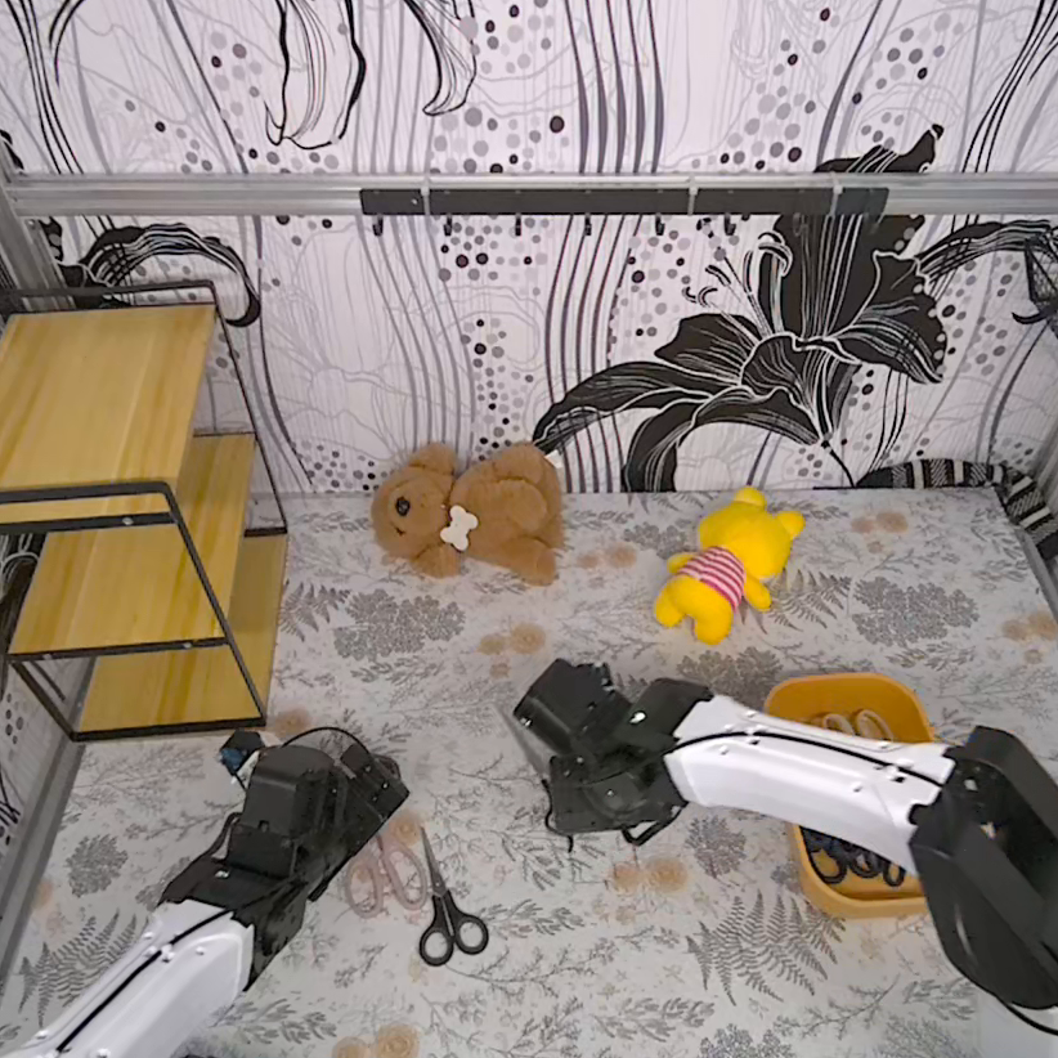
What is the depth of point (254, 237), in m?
0.994
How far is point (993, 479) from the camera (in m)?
1.222
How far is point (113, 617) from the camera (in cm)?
89.8
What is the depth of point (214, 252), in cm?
100.0
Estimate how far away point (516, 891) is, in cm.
90.5
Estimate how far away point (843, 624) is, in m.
1.105
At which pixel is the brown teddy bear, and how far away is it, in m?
(503, 516), 1.080 m
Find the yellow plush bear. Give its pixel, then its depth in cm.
(744, 547), 109.3 cm
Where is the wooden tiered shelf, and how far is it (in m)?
(121, 434), 0.808 m
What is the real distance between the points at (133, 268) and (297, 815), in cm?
66.5
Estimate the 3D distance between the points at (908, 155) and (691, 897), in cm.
75.9
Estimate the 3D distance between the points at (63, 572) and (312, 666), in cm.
27.7
